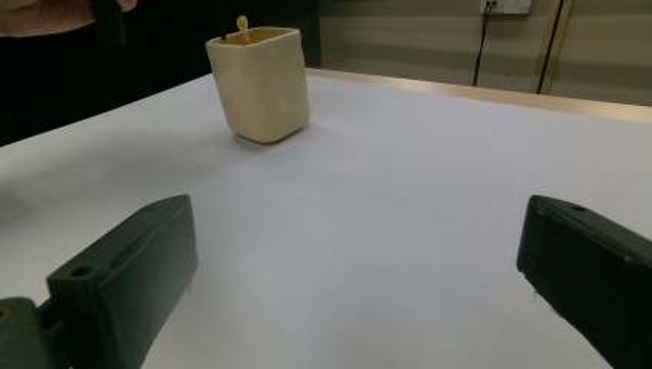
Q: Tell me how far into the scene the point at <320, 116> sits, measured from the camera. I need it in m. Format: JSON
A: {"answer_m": 0.433}
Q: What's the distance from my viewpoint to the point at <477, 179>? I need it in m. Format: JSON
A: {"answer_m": 0.284}
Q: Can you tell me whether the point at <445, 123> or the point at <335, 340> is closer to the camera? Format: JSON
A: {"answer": "point at <335, 340>"}
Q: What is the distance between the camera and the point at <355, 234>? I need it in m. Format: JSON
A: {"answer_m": 0.246}
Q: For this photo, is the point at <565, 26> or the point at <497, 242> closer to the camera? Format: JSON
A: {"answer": "point at <497, 242>"}
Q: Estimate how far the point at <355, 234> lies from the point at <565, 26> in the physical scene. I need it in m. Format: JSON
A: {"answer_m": 1.357}
